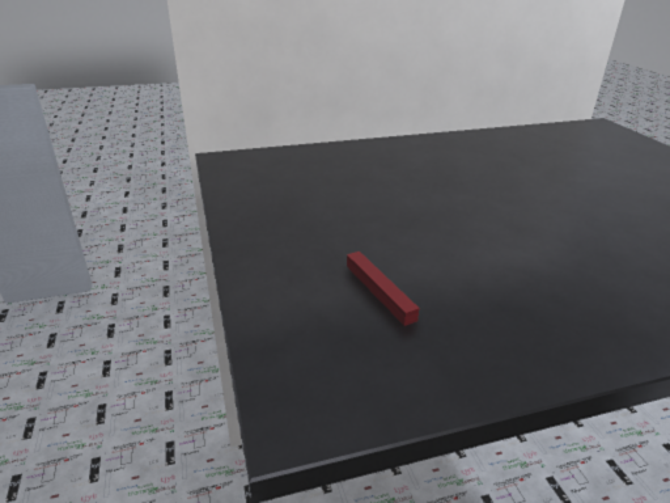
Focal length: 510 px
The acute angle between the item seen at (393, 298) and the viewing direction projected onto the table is 28°.
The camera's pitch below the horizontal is 32°.
